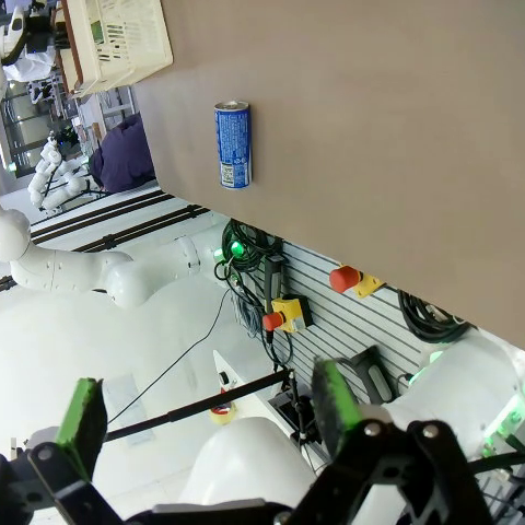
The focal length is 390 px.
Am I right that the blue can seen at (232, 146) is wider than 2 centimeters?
yes
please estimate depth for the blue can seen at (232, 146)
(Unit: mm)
581 millimeters.
